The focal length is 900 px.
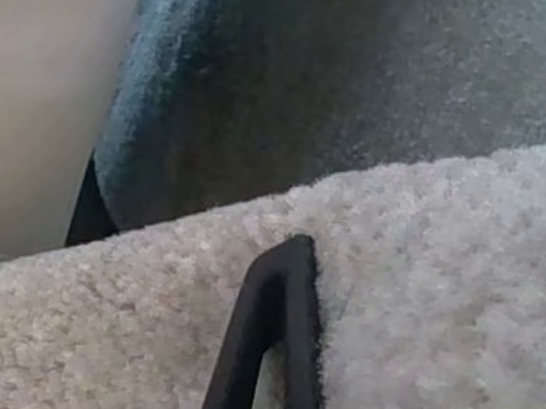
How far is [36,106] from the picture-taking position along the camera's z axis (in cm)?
24.9

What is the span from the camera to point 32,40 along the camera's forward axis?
0.24 metres

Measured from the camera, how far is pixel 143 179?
1.881 ft

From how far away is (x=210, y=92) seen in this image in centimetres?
52.0

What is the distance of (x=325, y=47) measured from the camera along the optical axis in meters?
0.45

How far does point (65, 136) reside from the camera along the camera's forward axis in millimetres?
262

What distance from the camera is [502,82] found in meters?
0.38

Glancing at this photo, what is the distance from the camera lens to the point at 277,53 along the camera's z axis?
0.48 metres
